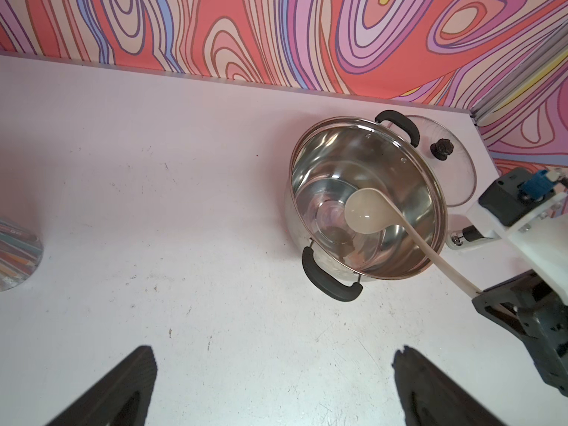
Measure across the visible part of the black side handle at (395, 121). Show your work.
Real span: about 8.0 cm
Opposite edges: (381, 112), (419, 137)
Span in the image = sqrt((419 - 381)^2 + (137 - 112)^2) = 45 px
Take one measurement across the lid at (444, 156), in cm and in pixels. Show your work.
Real span: about 23.0 cm
Opposite edges: (424, 117), (468, 200)
Span in the image = sqrt((468 - 424)^2 + (200 - 117)^2) = 94 px
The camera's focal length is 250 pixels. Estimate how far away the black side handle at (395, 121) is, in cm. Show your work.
Depth = focal length * real span / span in the image = 250 * 8.0 / 45 = 44.4 cm
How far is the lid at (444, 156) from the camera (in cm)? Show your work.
Depth = focal length * real span / span in the image = 250 * 23.0 / 94 = 61.2 cm
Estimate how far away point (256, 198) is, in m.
0.462
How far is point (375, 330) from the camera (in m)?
0.418
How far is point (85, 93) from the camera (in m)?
0.467
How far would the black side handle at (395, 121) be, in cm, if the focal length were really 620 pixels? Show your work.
Depth = focal length * real span / span in the image = 620 * 8.0 / 45 = 110.2 cm
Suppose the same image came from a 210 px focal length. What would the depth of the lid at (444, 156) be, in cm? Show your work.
Depth = focal length * real span / span in the image = 210 * 23.0 / 94 = 51.4 cm
